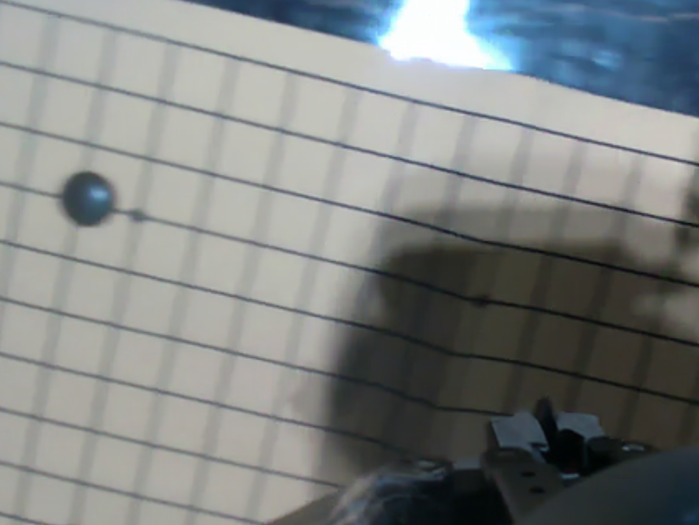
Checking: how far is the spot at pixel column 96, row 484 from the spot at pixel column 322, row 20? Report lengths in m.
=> Close to 0.209 m.
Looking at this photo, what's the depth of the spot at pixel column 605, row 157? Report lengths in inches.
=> It's 11.0 in away.
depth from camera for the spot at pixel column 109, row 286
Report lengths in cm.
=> The camera is 30.8 cm from the spot at pixel column 109, row 286.
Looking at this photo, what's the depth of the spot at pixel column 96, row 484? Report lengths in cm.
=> About 32.0 cm from the camera.
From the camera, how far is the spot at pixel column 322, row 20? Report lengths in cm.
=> Roughly 28.6 cm.
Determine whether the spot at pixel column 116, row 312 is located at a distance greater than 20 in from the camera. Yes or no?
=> No
